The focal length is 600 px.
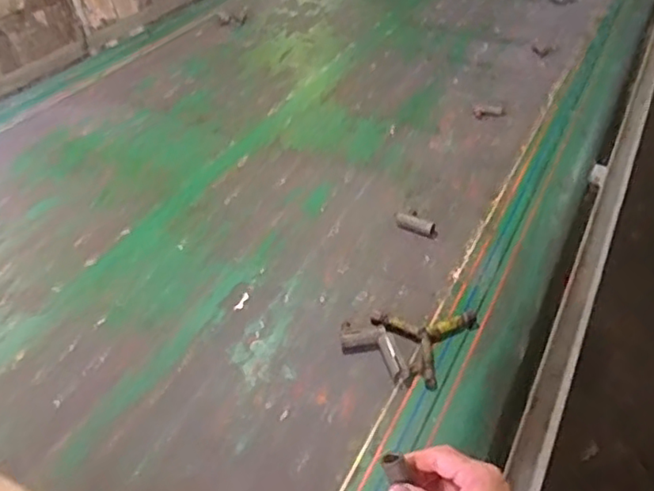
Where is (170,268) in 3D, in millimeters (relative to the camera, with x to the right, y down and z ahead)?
(-241, 36, 930)

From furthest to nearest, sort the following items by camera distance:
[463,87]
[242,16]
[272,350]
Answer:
[242,16] > [463,87] > [272,350]

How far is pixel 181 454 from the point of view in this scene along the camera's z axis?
684 millimetres

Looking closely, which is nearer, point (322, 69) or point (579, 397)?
point (322, 69)

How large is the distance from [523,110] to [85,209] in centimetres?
90.2

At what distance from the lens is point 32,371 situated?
790 mm

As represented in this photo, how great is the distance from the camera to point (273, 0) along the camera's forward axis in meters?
1.89

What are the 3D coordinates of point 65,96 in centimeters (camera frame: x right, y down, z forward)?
(-60.4, -34.4, 139.3)

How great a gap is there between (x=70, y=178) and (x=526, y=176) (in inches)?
33.11

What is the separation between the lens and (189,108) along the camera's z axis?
1322 mm

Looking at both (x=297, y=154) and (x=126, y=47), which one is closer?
(x=297, y=154)

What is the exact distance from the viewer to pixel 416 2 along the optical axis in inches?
72.15

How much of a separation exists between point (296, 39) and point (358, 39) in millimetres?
169

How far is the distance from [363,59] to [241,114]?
15.14 inches

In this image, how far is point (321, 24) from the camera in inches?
67.76

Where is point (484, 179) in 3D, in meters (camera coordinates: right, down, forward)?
(0.289, -0.121, 1.108)

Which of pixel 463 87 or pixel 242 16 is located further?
pixel 242 16

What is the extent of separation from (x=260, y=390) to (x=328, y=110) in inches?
28.79

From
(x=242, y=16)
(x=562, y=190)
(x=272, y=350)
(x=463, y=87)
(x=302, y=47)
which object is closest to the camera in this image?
(x=272, y=350)

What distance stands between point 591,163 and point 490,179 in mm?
203

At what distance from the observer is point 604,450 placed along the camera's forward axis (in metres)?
1.70

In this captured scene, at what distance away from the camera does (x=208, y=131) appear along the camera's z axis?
1.25 meters

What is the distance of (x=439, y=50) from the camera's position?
1.50 m
